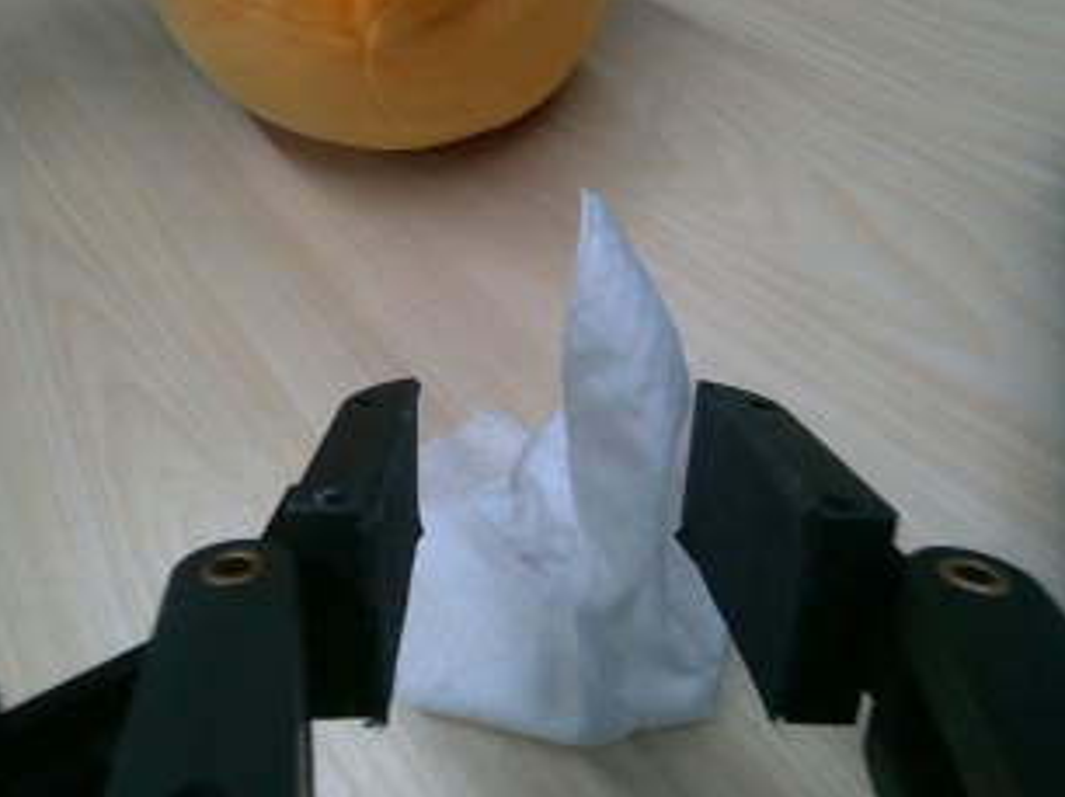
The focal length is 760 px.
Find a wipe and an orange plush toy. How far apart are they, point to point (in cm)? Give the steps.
Wipe: at (565, 631), depth ≈ 14.3 cm
Orange plush toy: at (384, 57), depth ≈ 18.5 cm
Gap in the image plane ≈ 13.3 cm
Depth gap = 18.5 - 14.3 = 4.2 cm
Straight-line distance = sqrt(gap in the image plane^2 + depth gap^2) = sqrt(13.3^2 + 4.2^2) = 13.9 cm
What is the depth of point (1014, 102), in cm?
21.2
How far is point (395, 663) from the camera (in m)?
0.081
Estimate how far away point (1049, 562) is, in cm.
14.4
